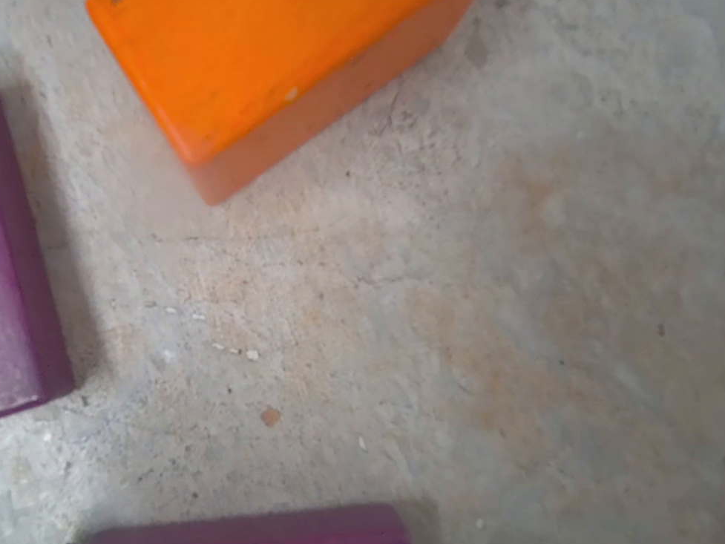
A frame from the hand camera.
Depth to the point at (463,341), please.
108 mm
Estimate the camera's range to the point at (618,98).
116 mm
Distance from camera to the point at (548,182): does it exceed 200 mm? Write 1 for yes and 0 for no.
0
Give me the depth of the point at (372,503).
101 mm
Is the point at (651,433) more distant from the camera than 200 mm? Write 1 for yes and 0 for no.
0
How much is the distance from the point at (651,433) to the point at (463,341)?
43 mm
